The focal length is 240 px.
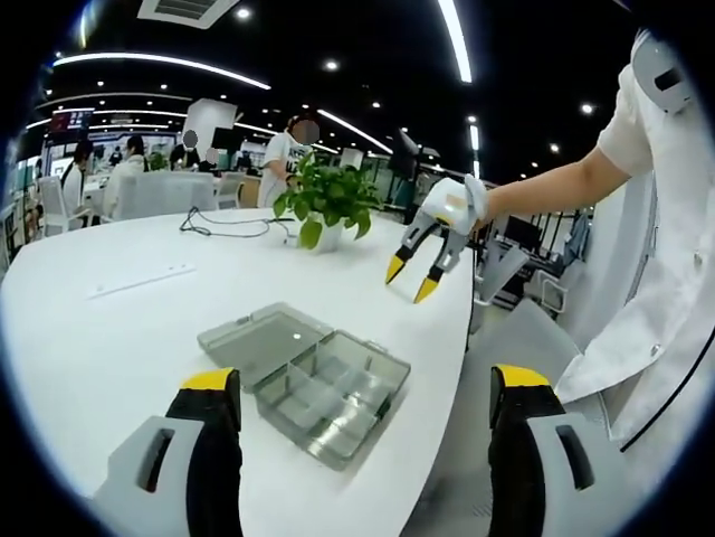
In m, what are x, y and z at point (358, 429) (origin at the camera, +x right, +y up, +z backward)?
(-0.005, -0.180, -0.217)

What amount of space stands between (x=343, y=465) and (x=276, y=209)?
0.662 metres

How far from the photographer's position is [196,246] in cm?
55.2

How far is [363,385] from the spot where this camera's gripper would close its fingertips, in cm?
19.7

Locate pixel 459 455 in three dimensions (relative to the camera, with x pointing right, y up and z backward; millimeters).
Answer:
(111, -216, -187)

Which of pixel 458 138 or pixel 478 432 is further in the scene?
pixel 458 138

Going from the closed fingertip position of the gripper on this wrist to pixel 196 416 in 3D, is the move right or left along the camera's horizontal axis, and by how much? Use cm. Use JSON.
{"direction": "left", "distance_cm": 6.3}

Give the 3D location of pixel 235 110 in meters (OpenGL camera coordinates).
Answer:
(-3.069, 3.761, -4.113)

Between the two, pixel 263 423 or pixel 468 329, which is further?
pixel 468 329

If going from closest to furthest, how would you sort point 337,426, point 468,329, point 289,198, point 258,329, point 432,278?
point 337,426 < point 258,329 < point 432,278 < point 468,329 < point 289,198

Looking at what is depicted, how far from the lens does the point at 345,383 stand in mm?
282

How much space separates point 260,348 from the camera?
27.0cm

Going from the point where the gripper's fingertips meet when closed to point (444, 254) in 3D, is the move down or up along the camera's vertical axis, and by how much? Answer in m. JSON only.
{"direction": "up", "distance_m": 0.077}

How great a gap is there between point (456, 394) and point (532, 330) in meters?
0.153

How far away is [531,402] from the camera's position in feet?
0.210

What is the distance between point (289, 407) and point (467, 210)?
316 mm

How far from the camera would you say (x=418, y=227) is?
0.348m

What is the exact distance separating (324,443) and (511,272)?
4.340 feet

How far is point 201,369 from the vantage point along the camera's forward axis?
0.735 ft

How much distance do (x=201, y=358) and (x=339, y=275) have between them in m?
0.415

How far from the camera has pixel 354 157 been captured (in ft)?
17.170

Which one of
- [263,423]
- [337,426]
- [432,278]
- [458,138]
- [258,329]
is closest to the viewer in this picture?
[263,423]

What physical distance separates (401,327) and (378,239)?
2.381 ft

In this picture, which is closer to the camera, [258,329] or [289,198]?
[258,329]

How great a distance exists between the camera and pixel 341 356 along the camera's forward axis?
0.319 metres

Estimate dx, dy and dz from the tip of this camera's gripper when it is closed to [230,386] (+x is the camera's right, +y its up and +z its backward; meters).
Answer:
(-0.064, 0.004, 0.031)

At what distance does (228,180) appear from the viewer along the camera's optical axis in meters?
2.467
